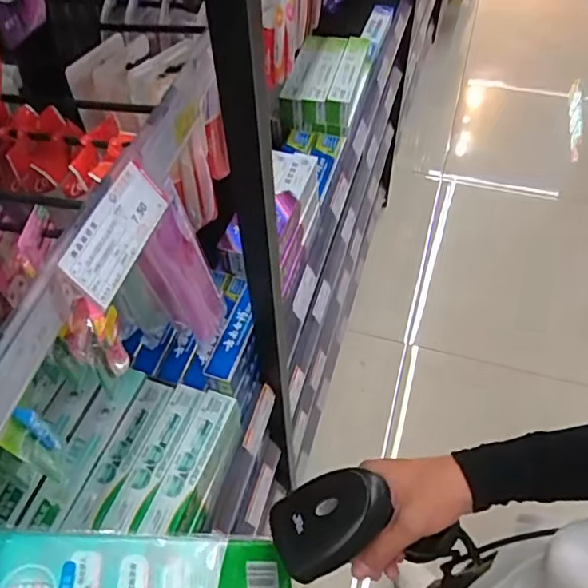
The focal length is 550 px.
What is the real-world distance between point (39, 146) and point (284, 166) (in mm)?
441

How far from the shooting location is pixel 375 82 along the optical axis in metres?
1.23

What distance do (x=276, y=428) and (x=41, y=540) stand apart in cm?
58.4

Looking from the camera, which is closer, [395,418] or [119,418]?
[119,418]

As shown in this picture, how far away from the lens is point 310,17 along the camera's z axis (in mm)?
877

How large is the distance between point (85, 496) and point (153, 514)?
0.296ft

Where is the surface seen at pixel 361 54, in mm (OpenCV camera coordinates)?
(138, -488, 1130)

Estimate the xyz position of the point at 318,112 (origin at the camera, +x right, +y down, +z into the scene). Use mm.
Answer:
(45, -336, 1024)

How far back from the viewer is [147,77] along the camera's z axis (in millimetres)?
455

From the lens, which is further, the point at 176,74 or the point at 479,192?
the point at 479,192

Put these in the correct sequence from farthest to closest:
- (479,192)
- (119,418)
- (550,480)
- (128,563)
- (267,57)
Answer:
(479,192) > (267,57) > (119,418) > (550,480) > (128,563)

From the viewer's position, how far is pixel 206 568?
0.41 metres

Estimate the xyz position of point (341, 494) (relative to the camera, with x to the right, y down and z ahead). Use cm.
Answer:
(3.5, 14.8, 40.9)

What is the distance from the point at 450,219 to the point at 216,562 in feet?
6.09

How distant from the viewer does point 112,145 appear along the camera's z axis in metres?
0.43

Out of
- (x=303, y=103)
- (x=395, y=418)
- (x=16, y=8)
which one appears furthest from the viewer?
(x=395, y=418)

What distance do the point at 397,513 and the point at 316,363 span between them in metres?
0.84

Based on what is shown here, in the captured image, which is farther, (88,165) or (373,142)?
(373,142)

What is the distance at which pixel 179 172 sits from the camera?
56.7cm

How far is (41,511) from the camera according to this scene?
597mm

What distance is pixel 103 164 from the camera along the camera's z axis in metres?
0.42

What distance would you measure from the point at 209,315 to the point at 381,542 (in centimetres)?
27.7

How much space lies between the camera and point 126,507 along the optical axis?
23.38 inches
